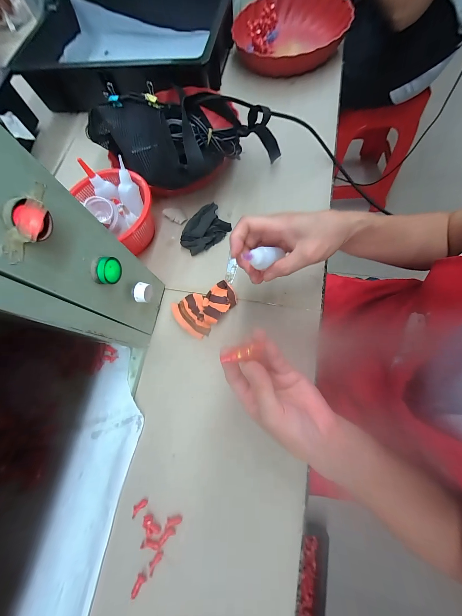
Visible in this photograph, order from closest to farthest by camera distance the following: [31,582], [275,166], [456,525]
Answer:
[456,525]
[31,582]
[275,166]

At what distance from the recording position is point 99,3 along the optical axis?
1.812ft

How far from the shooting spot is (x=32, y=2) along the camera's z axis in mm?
660

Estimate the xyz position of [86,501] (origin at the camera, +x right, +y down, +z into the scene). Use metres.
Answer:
(-0.180, 0.241, 0.291)

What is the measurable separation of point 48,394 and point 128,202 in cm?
31.3

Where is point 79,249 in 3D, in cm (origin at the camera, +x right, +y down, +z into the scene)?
(-13.9, -5.4, 21.4)

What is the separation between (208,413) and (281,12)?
2.769ft

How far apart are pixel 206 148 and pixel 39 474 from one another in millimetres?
491

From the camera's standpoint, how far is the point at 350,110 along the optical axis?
737 millimetres

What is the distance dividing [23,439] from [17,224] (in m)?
0.301

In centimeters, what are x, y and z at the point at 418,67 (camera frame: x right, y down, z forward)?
(51.5, -66.2, 64.0)

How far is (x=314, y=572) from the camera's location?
2.440ft

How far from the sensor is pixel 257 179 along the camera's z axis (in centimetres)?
44.5

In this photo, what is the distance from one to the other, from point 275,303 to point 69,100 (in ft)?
2.199

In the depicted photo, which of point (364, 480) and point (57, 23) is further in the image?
point (57, 23)

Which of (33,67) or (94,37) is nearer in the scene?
(33,67)

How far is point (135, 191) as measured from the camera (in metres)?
0.382

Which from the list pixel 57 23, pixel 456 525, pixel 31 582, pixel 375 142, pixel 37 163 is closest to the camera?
pixel 37 163

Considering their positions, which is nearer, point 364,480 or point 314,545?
point 364,480

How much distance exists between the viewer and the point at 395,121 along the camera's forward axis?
82.0cm

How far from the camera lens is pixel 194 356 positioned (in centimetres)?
34.5

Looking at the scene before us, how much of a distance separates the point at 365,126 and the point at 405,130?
163 millimetres

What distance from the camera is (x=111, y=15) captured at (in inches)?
22.36
